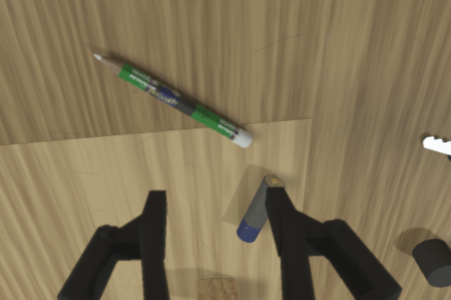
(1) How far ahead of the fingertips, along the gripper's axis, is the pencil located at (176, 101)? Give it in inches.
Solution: 2.7 inches
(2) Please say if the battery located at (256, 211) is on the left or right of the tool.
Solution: right
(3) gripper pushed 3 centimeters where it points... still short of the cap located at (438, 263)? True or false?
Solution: true
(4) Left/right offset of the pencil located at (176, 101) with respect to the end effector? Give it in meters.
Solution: left: 0.017 meters
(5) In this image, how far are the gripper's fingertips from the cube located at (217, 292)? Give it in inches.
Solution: 6.6 inches
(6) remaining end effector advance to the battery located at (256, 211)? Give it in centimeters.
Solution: 6.4 centimeters
